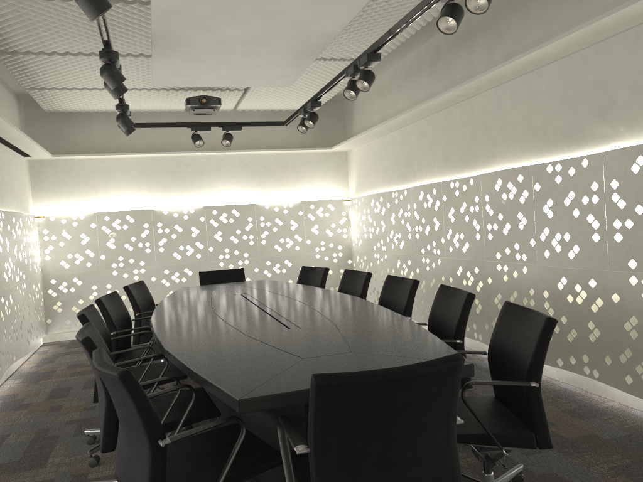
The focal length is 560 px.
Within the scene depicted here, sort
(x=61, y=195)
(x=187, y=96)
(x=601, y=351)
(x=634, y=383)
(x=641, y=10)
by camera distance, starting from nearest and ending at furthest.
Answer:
(x=641, y=10) → (x=634, y=383) → (x=601, y=351) → (x=187, y=96) → (x=61, y=195)

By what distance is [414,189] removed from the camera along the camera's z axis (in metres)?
5.21

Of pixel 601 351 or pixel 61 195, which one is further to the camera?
pixel 61 195

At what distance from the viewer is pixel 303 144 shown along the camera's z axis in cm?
700

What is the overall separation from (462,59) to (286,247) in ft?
10.5

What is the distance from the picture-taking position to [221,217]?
6718 mm

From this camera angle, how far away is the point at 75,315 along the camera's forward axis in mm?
6147

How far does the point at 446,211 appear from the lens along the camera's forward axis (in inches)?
185

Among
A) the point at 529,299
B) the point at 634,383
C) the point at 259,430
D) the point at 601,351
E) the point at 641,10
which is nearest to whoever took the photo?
the point at 259,430

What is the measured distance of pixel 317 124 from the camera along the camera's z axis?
23.1ft

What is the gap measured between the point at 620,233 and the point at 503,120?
1330 mm

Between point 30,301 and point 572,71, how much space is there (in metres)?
5.08

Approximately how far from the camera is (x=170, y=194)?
21.5 ft

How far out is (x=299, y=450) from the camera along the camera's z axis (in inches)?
56.0

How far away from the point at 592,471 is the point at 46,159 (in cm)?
594

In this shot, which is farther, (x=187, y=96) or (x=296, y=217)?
(x=296, y=217)

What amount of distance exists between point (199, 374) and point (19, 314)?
12.9 feet

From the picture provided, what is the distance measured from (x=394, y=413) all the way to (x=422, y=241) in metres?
3.87

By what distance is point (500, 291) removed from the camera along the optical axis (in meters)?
4.05

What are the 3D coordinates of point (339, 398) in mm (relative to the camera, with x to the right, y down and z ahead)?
(44, 388, 1366)

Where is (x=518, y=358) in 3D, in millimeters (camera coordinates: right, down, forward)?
(718, 430, 2031)

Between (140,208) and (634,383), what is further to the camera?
(140,208)

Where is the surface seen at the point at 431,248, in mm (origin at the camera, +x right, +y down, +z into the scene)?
(993, 65, 5048)
